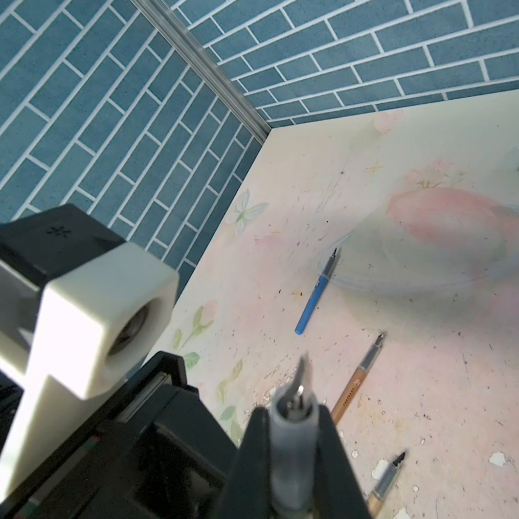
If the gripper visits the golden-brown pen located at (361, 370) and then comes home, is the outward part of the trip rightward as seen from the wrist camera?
Yes
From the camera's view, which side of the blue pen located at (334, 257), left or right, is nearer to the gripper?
Left
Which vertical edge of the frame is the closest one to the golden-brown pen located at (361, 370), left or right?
Right
